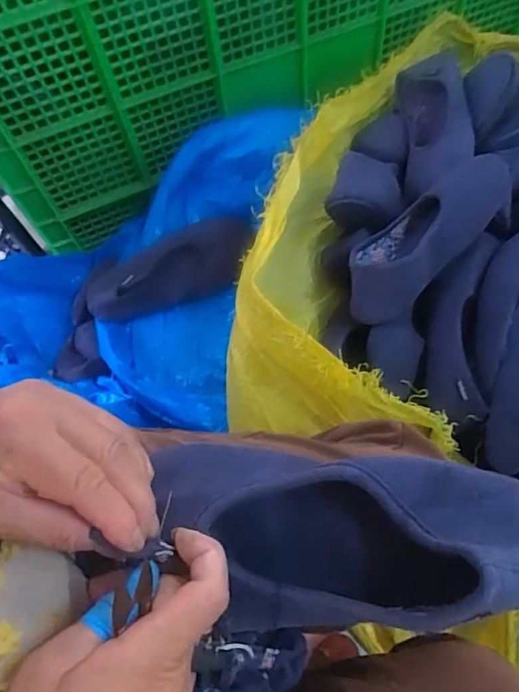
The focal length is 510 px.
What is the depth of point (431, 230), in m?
0.589
